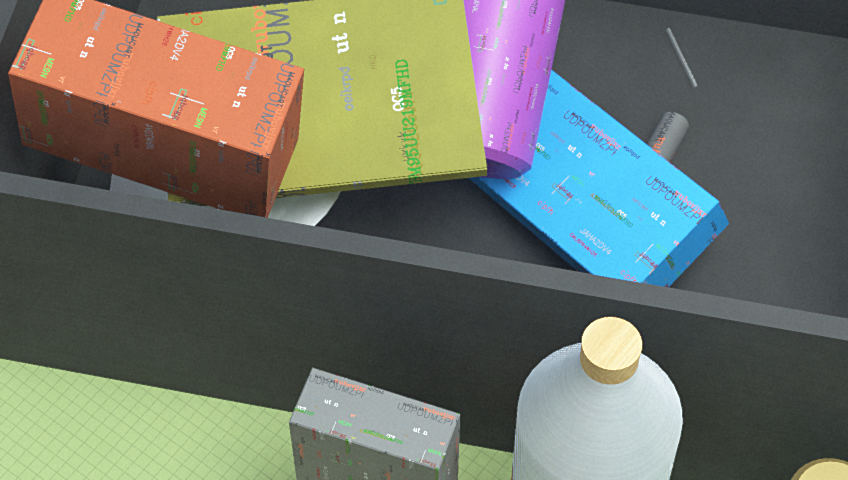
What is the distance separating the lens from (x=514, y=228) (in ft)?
4.480

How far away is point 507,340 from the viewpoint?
45.26 inches

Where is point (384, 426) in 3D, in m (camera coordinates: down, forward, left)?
(0.105, 1.093, 0.022)

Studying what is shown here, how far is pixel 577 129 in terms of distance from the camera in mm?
1331

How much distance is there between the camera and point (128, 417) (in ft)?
4.237

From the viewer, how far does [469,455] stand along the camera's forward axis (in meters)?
1.276

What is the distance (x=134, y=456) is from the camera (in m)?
1.276

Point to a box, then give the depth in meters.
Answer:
(607, 196), 1.303 meters

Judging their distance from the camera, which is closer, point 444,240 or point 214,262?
point 214,262

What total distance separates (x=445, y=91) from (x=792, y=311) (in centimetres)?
28.2

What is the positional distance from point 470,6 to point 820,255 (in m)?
0.307

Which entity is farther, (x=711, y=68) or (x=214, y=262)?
(x=711, y=68)

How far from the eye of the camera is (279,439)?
1.283m

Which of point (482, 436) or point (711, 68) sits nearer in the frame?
point (482, 436)

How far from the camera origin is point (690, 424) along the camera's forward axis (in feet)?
3.912

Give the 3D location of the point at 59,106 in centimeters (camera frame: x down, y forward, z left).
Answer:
(-7.9, 113.9, 21.5)

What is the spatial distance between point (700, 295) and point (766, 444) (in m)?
0.155

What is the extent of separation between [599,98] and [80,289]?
1.408 feet
